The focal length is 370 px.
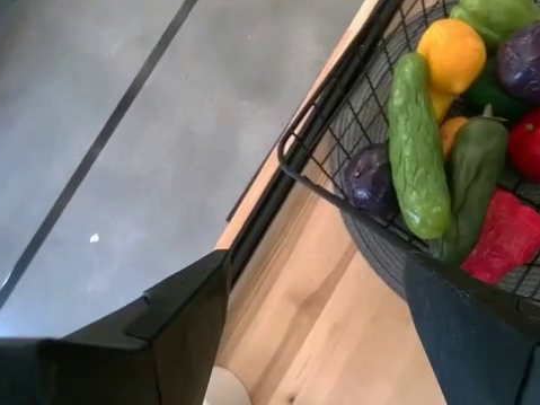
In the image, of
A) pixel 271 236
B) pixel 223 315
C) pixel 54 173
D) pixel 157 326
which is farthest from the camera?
pixel 54 173

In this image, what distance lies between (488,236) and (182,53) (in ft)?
5.34

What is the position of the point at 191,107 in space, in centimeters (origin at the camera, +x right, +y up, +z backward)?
(-32.6, 39.3, -153.9)

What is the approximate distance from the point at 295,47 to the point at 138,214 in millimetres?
913

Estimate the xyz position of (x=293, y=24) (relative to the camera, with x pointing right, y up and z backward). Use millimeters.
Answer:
(97, 719, -1470)

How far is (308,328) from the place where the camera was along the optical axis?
13.95 inches

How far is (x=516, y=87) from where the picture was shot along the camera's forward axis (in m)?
0.27

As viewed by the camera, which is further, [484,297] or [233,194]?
[233,194]

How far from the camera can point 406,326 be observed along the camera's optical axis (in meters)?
0.32

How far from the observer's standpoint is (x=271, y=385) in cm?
35.3

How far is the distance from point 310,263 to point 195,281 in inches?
11.78

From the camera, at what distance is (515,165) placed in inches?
11.82

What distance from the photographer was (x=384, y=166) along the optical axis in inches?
12.32

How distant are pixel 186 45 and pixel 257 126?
1.873 ft

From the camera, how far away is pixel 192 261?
1.36 m

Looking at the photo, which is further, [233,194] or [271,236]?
[233,194]

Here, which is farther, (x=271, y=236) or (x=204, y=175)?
(x=204, y=175)

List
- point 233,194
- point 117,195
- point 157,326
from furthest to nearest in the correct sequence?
point 117,195
point 233,194
point 157,326

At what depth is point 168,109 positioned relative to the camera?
62.07 inches

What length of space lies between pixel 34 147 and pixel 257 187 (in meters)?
1.81

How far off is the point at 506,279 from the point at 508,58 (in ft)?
0.60

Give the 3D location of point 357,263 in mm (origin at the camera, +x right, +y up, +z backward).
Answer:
(87, -60, -355)

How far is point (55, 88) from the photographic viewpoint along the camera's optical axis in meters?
1.86
